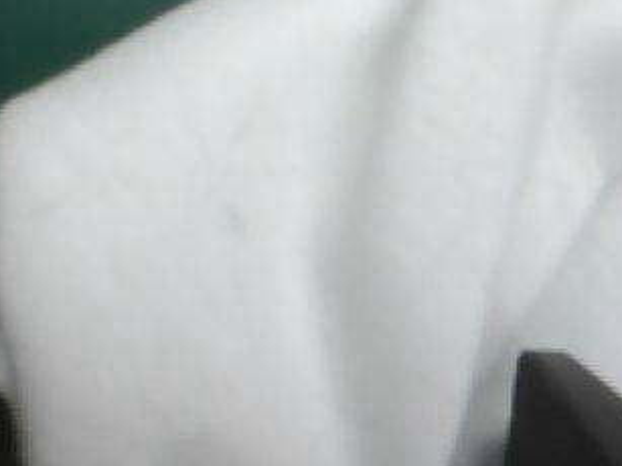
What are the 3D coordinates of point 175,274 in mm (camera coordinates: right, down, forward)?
(-14, 4, 107)

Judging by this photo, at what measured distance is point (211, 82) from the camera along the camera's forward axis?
0.360ft

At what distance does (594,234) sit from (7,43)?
0.076 m

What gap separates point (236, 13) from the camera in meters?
0.111

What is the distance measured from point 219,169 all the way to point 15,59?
28mm

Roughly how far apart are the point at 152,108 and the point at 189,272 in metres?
0.018

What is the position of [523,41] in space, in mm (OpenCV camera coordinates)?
(24, -21, 111)

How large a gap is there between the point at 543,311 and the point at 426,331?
0.090 feet

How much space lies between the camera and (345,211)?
4.33 inches

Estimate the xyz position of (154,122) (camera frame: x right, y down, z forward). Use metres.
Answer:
(-0.017, -0.012, 0.108)

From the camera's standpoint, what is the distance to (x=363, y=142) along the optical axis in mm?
111

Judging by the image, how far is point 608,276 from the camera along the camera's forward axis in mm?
131

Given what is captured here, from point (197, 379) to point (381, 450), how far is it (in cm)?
2.1

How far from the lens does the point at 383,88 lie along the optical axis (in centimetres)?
11.2

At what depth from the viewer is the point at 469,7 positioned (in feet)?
0.362

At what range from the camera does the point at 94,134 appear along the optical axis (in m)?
0.107

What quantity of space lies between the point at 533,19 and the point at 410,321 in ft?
0.120

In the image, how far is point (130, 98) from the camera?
10.9cm
